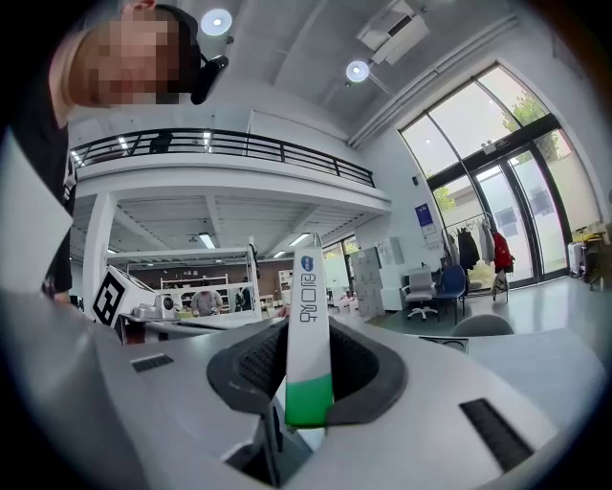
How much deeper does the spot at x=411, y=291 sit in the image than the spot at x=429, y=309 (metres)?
0.38 meters.
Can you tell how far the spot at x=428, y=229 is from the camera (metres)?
2.60 meters.
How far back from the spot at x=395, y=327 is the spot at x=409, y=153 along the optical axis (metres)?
0.65 meters.
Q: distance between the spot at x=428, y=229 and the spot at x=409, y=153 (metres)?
1.91 meters.
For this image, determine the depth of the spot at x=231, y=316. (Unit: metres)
1.75 meters.
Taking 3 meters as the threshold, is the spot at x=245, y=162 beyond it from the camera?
Nope.
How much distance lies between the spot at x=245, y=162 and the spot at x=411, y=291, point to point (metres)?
3.65 meters.
